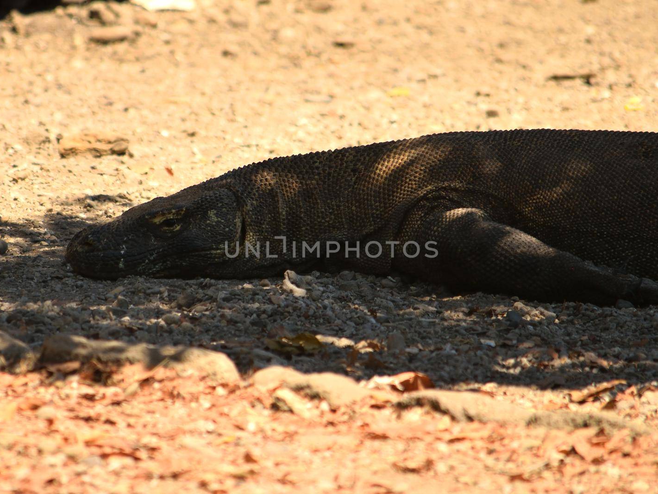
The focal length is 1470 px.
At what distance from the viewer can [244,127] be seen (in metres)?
15.9

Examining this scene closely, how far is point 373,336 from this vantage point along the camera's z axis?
23.5ft

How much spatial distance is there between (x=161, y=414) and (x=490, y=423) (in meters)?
1.23

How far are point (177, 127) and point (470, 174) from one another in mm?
7076

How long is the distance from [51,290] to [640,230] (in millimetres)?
3489

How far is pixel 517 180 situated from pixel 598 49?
38.1ft

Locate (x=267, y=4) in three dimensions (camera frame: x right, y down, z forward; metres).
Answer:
(-0.95, -3.76, 22.83)

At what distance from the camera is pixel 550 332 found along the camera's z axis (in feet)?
24.5

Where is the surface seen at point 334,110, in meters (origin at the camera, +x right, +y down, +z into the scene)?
(0.06, -1.57, 16.87)

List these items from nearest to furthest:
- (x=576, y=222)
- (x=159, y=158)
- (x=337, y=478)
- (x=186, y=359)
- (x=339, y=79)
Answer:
(x=337, y=478) → (x=186, y=359) → (x=576, y=222) → (x=159, y=158) → (x=339, y=79)

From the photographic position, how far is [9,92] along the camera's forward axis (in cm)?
1727

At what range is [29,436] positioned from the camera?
4997mm

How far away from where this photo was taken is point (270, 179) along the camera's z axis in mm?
9680

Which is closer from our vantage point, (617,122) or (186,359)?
(186,359)

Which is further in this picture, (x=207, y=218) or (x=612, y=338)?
(x=207, y=218)

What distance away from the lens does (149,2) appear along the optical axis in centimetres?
2192

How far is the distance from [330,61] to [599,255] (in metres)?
11.4

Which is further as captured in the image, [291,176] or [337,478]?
[291,176]

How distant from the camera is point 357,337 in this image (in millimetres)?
7152

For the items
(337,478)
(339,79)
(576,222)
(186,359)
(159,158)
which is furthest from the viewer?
(339,79)

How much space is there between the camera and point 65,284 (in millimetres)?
8704

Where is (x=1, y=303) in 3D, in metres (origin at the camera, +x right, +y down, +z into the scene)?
(-1.69, 0.29, 7.59)

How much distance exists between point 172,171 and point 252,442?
849 cm
